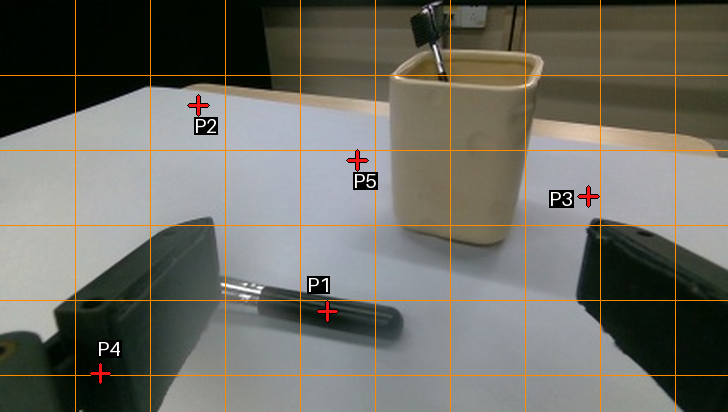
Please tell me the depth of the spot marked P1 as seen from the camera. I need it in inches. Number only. 7.8
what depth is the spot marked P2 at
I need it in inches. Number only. 21.1
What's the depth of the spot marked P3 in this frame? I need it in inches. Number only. 11.5
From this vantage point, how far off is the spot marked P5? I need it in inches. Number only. 14.4
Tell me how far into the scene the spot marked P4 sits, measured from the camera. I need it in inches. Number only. 2.2
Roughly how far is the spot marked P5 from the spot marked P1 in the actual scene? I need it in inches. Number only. 7.7
